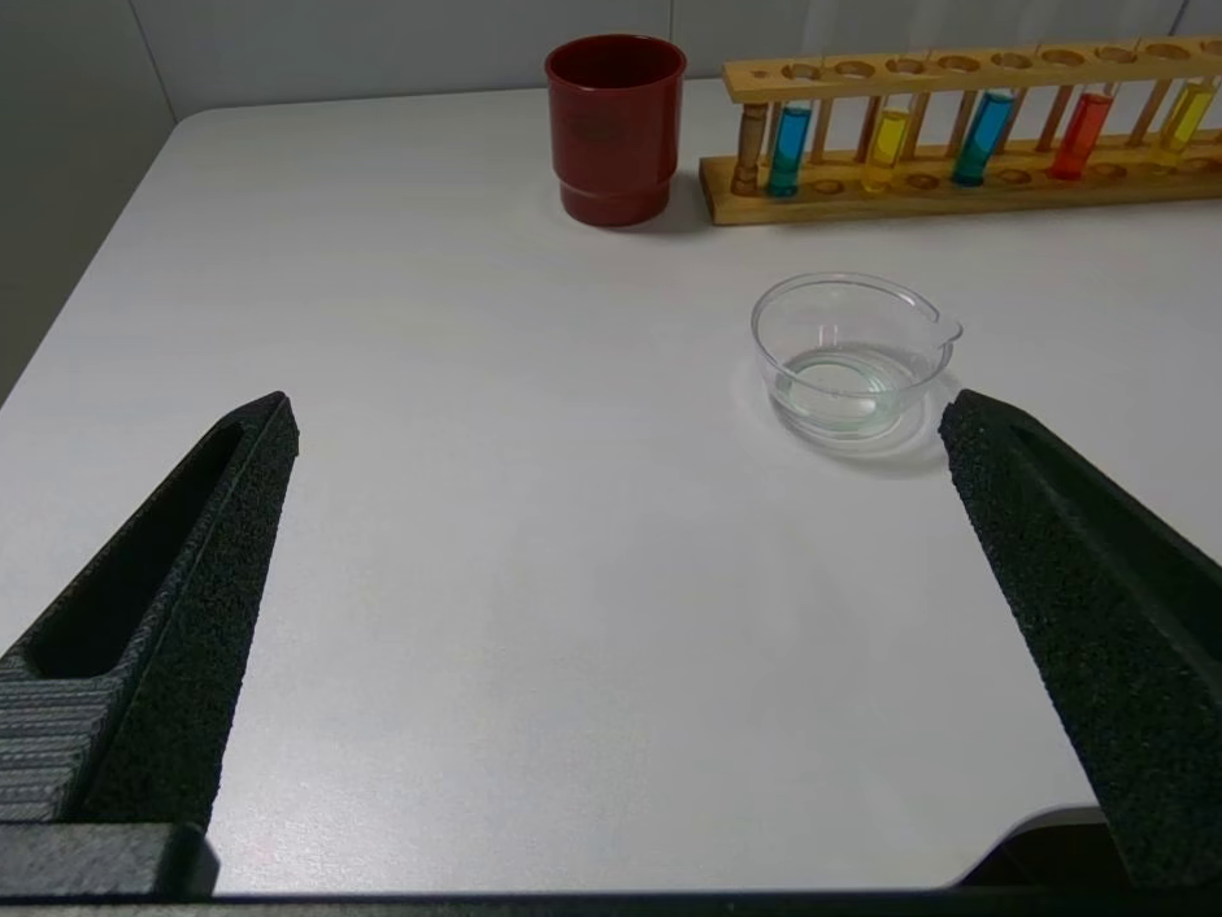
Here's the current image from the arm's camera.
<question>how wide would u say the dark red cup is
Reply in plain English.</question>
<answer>Width-wise, the dark red cup comes in at 2.9 inches.</answer>
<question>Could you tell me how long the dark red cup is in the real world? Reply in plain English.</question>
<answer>Tip to tip, the dark red cup measures about 4.6 inches.</answer>
